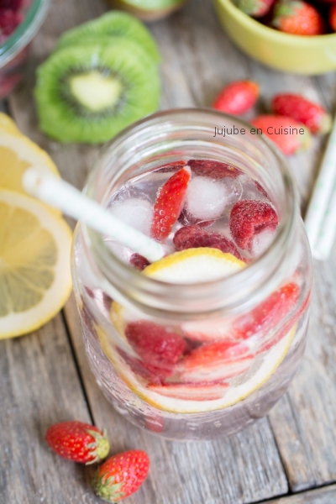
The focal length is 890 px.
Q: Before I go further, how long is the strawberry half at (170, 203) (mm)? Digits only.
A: 26
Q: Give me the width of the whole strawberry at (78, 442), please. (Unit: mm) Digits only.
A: 15
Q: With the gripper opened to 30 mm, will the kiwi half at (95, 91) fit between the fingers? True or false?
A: False.
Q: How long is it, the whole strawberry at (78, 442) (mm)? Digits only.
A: 24
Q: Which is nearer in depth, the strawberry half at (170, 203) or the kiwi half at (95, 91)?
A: strawberry half
